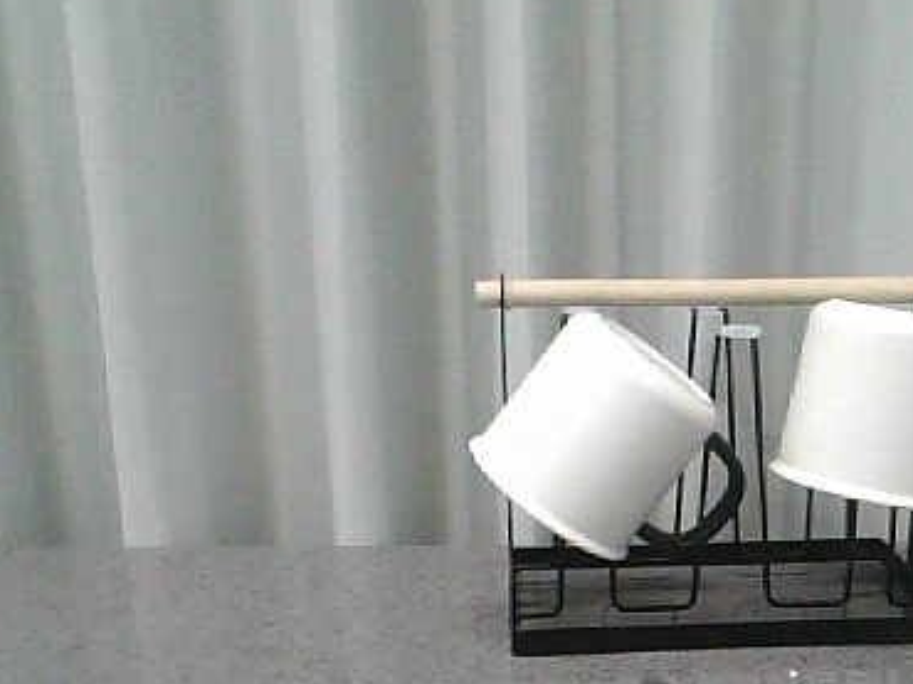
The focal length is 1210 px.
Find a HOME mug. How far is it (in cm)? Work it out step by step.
Location: (588, 445)
Edge pixels: (558, 532), (684, 377)
Size in pixels = √((684 - 558)² + (532 - 377)²) = 200 px
Real size ≈ 9.2 cm
Depth = focal length · real size / size in pixels = 1210 · 9.2 / 200 = 55.7 cm
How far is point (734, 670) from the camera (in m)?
0.597
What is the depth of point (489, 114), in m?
0.711
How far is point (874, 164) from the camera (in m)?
0.721
